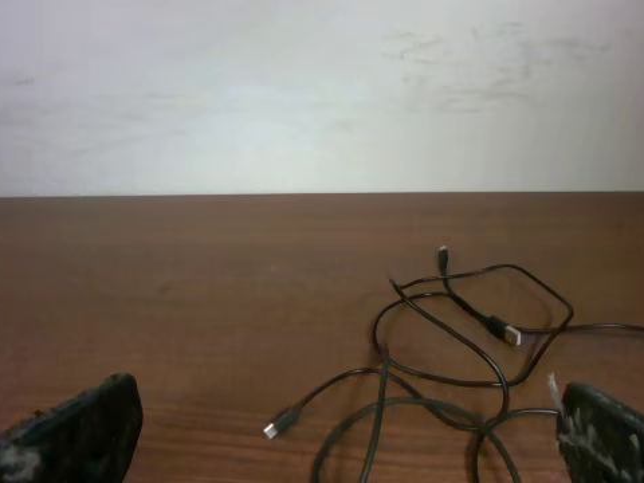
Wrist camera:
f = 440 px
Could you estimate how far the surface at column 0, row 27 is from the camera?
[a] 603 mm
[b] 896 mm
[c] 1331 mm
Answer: a
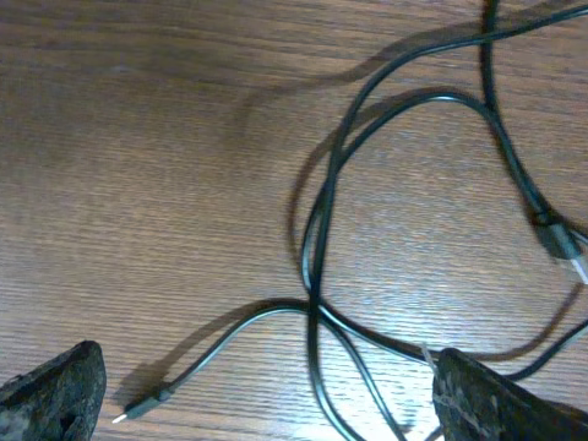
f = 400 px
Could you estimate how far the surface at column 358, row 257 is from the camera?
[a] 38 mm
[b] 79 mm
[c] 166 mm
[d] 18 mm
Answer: c
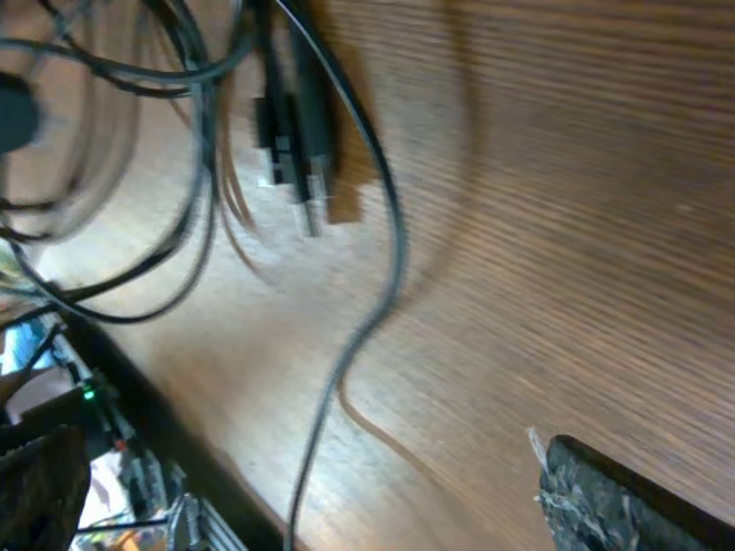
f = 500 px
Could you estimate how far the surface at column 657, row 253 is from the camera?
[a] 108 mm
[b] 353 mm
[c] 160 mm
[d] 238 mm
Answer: a
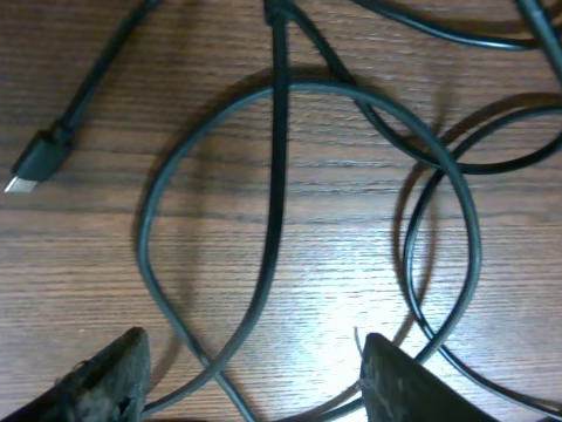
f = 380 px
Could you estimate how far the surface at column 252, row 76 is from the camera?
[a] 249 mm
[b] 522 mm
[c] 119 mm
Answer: c
